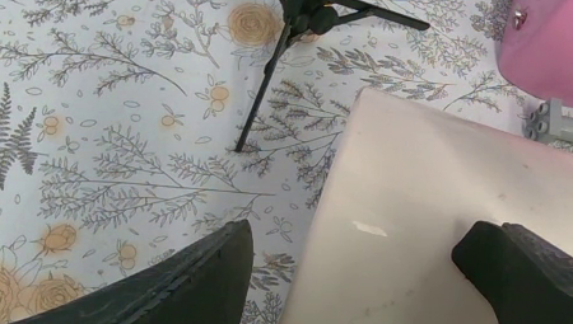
The photo places point x=14, y=27 at a depth of 43.5cm.
The z-distance from the camera to point x=115, y=123 is 41.4cm.
Seen from the camera, point x=145, y=243 lies at a depth of 38.8cm.
The camera depth at point x=111, y=271 is 38.1cm.
The estimated depth of point x=127, y=108 from the camera is 41.8cm.
